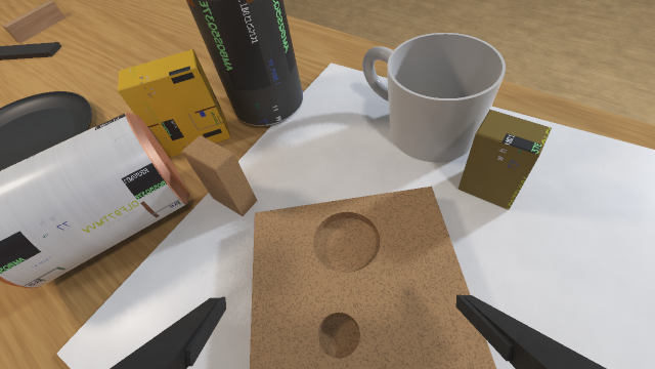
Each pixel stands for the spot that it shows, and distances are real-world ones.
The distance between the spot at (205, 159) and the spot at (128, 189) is 0.048 m.
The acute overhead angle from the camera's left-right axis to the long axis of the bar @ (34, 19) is 59°.
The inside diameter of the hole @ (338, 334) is 0.023 m.
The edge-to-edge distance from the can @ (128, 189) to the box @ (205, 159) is 0.013 m.
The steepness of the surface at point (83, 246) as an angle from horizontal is 85°.
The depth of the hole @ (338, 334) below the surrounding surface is 0.007 m.
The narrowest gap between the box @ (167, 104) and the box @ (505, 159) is 0.194 m.
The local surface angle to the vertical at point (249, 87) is 0°.
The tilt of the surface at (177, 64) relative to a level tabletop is 0°.
